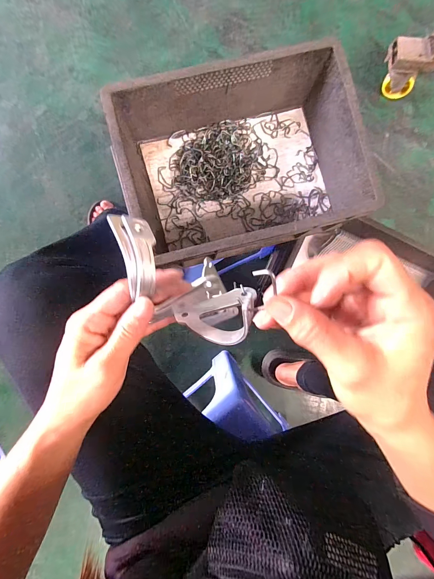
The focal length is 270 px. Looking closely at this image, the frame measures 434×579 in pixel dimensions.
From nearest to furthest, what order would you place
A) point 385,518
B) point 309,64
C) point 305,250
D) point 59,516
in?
point 385,518
point 309,64
point 305,250
point 59,516

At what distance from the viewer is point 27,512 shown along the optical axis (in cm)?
21.6

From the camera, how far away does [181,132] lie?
465 millimetres

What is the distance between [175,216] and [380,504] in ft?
1.539

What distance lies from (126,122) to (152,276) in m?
0.325

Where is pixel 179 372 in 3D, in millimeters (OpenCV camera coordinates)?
(-96, 210, 695)

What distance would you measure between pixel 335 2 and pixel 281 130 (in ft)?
2.038

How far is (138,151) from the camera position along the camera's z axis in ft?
1.526

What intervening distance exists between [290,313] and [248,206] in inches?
14.49

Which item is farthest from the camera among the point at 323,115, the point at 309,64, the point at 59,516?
the point at 59,516

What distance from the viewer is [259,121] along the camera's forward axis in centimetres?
47.9

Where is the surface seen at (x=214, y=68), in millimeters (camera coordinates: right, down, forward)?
(-3, -296, 366)

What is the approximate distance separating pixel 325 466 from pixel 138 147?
551 millimetres

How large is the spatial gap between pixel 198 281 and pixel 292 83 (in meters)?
0.399

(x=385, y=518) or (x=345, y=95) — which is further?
(x=345, y=95)

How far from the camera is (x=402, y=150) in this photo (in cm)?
78.1

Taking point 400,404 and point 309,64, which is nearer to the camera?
point 400,404

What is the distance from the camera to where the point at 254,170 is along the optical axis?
0.478 meters

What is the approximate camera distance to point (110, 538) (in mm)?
333

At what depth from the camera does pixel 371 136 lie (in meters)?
0.765

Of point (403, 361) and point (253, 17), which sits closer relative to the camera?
point (403, 361)

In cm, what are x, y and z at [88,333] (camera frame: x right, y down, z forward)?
(-8.9, 3.1, 19.0)

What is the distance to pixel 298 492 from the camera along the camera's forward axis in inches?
13.65
